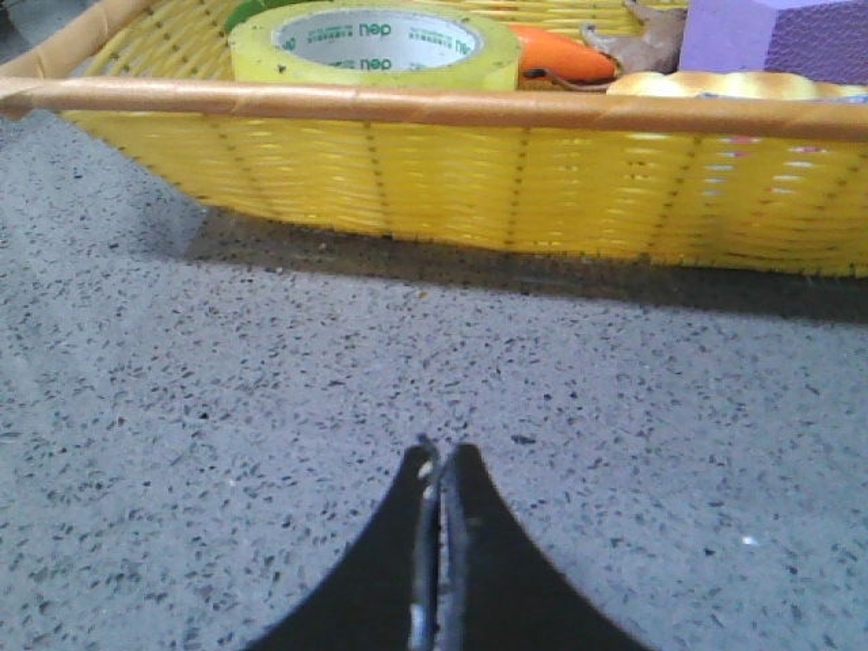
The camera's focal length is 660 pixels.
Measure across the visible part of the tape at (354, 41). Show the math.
True span ~ 10.9 cm
Opposite edges: (229, 38), (519, 47)
Apparent span = sqrt((519 - 229)**2 + (47 - 38)**2) = 290 px
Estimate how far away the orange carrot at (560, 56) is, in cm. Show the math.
True span ~ 1.9 cm
Opposite edges: (558, 75), (564, 37)
Apparent span = sqrt((564 - 558)**2 + (75 - 37)**2) = 38 px
Depth = focal length * true span / apparent span = 660 * 1.9 / 38 = 33.0 cm
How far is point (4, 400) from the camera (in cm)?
18.2
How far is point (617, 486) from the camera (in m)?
0.165
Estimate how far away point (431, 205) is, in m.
0.224
